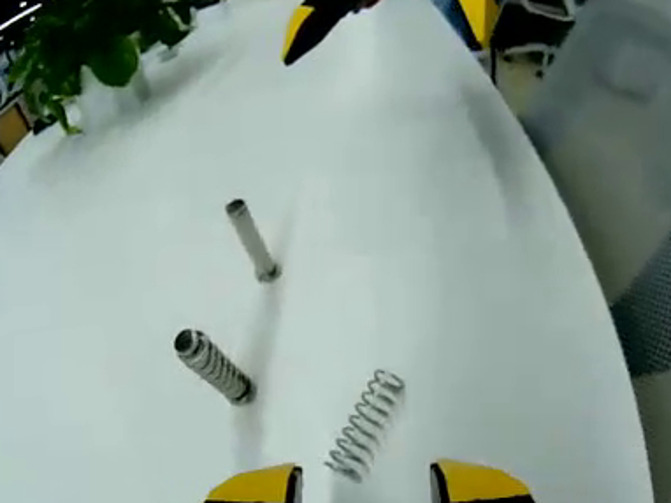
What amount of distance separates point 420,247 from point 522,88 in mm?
2316

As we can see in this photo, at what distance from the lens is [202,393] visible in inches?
7.47

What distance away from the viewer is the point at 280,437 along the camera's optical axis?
16.6 centimetres

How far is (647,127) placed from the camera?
187 mm

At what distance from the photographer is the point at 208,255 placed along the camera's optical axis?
0.261m

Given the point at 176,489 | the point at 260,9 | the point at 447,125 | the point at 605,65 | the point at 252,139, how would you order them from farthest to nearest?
the point at 260,9 → the point at 252,139 → the point at 447,125 → the point at 605,65 → the point at 176,489

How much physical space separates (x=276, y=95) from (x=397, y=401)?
0.387 m

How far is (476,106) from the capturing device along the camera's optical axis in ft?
1.110

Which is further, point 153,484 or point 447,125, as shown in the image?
point 447,125

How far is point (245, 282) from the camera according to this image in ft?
0.779

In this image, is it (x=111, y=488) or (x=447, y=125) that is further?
(x=447, y=125)

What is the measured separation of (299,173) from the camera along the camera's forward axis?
0.305 m

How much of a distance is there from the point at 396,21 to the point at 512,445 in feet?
2.285

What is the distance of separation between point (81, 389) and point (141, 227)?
0.504ft

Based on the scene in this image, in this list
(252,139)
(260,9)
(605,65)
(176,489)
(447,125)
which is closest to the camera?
(176,489)

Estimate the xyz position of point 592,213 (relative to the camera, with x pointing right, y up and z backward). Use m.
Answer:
(0.193, 0.034, -0.233)

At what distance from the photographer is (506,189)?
0.252 m

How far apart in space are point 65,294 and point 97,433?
0.152m

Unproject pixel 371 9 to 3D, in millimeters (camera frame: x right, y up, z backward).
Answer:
(69, 543, -703)

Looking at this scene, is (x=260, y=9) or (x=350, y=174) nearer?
(x=350, y=174)

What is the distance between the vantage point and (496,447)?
142mm

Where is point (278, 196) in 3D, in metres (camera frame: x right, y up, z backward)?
(-0.045, 0.044, -0.290)

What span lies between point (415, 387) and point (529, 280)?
95 mm
